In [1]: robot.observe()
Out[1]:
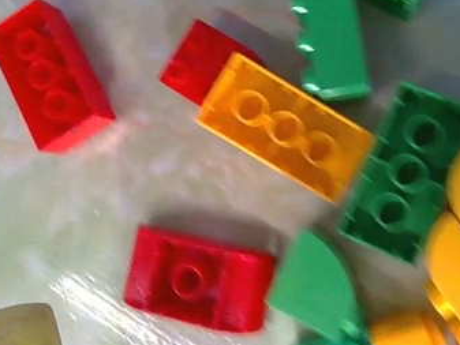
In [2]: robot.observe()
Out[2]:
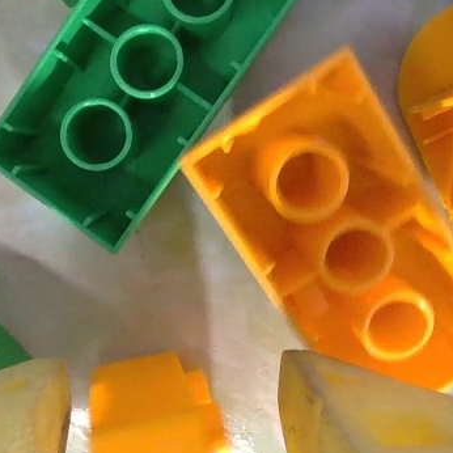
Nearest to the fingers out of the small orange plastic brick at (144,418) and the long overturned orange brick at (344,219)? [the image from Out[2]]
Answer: That's the small orange plastic brick.
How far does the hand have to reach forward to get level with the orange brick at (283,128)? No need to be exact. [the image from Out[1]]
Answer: Something like 5 in.
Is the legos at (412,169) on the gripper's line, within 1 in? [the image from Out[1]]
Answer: no
